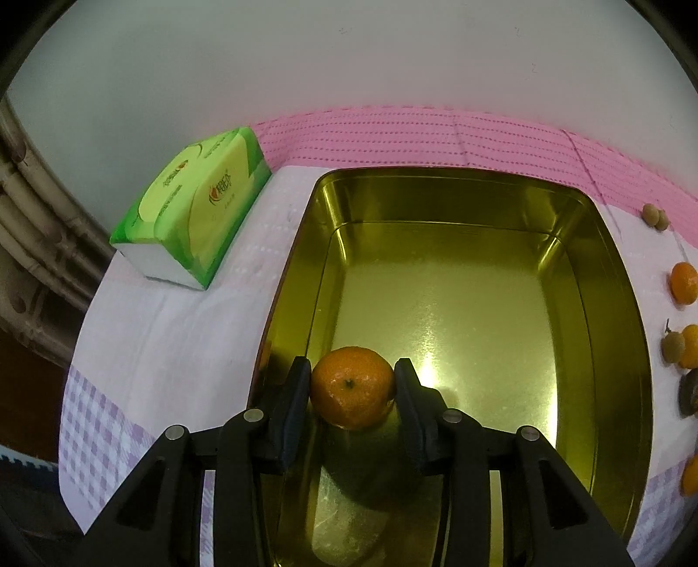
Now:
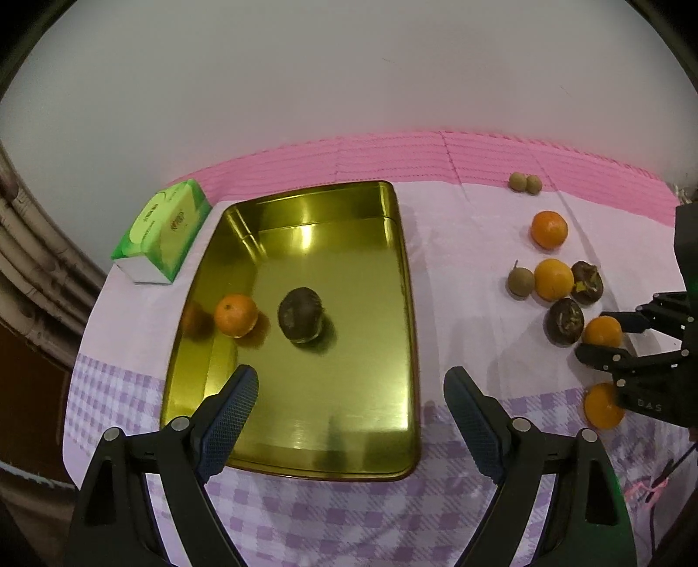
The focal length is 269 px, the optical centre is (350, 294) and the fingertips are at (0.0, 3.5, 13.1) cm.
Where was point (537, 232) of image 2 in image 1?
[677, 285]
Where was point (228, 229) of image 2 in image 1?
[321, 210]
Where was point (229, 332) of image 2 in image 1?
[345, 428]
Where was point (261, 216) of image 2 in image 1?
[373, 198]
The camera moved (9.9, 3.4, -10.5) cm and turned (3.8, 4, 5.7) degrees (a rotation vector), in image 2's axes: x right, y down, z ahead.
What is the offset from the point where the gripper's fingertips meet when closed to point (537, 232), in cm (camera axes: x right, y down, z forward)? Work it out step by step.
Same point in image 1: (677, 285)
Lens distortion: too large to triangulate
Estimated depth ~ 22.0 cm
Right of the camera ~ 19.1 cm
Down from the camera ~ -6.3 cm
Offset = (right, down, depth) - fingertips = (19.1, -6.3, 22.0) - (0.0, 3.5, 13.1) = (19.1, -9.8, 8.9) cm
Would the fingertips close on that exact spot? no
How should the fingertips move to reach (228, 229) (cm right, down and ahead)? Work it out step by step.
Same point in image 1: (321, 210)
Lens distortion: too large to triangulate
Estimated depth ~ 26.3 cm
Right of the camera ~ -13.1 cm
Down from the camera ~ -7.1 cm
Offset = (right, down, depth) - fingertips = (-13.1, -7.1, 26.3) - (0.0, 3.5, 13.1) = (-13.1, -10.6, 13.2) cm
Would the fingertips close on that exact spot? no
